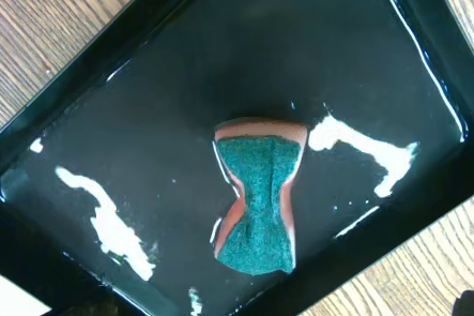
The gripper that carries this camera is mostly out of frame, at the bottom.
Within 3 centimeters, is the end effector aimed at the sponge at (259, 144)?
Yep.
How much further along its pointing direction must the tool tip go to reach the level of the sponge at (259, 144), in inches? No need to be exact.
4
